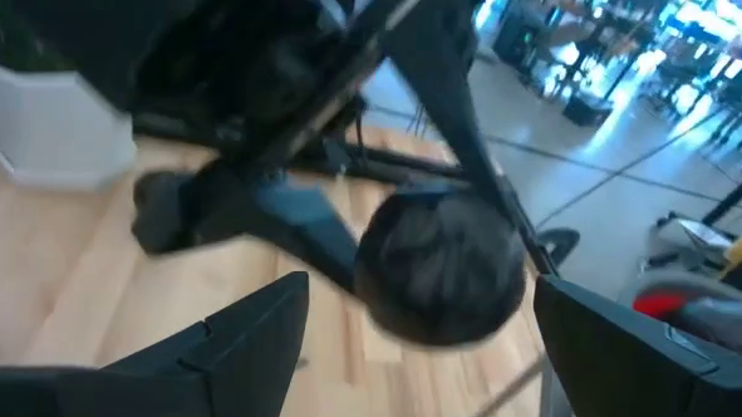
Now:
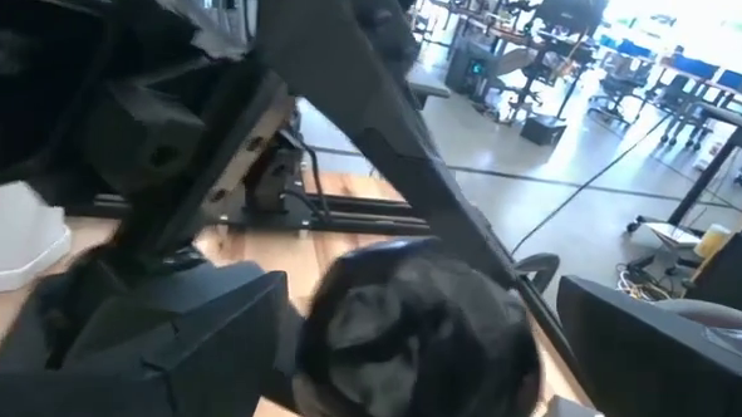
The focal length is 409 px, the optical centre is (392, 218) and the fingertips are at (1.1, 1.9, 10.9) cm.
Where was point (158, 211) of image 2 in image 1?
[261, 139]
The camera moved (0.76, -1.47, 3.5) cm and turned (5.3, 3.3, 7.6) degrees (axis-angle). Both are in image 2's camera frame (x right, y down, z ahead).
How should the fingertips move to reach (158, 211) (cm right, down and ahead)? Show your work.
In image 1: (261, 139)
Lens distortion: small
Without the rotation = (261, 139) rotated by (-5.3, -3.3, -7.6) degrees = (229, 196)
Disparity in x = 229 − 158 = 71 px
Pixels from centre = 229 − 392 = -163 px
Depth = (focal length × move right − pixels from centre × move ahead) / disparity = (409 × 0.76 − (-163) × 3.5) / 71 = (310.84 − (-570.5)) / 71 = 881.34 / 71 = 12.4 cm
Right of the camera = (x − centre x) × depth / focal length = (158 − 392) × 12.4 / 409 = -7.1 cm
Down from the camera = (y − centre y) × depth / focal length = (211 − 218) × 12.4 / 409 = -0.2 cm
From the fingertips = (right, down, depth) − fingertips = (-7.1, -0.2, 12.4) − (1.1, 1.9, 10.9) = (-8.2, -2.1, 1.5) cm
Would closing now pinch that exact spot? no
